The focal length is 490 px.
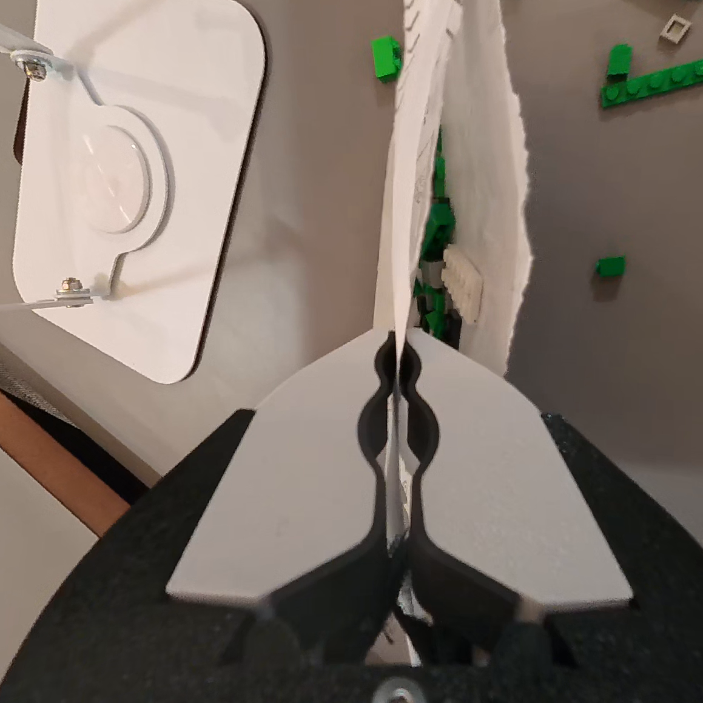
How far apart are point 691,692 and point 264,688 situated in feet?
0.154

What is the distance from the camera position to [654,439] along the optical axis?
0.704 feet

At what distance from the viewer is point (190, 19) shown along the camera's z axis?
0.282m

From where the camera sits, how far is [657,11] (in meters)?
0.191

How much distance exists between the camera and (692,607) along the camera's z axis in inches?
2.27

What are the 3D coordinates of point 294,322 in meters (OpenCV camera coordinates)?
(-0.031, -0.016, 0.290)

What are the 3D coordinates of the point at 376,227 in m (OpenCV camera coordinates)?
(0.016, -0.065, 0.259)

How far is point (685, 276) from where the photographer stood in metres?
0.200

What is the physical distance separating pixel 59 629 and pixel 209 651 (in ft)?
0.063

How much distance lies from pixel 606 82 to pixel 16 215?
15.15 inches

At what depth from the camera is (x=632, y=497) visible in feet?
0.241

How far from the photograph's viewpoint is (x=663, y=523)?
6.9 centimetres

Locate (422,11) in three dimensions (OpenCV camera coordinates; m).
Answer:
(0.017, -0.075, 0.110)

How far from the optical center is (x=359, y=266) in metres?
0.267

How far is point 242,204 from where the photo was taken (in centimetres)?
29.2
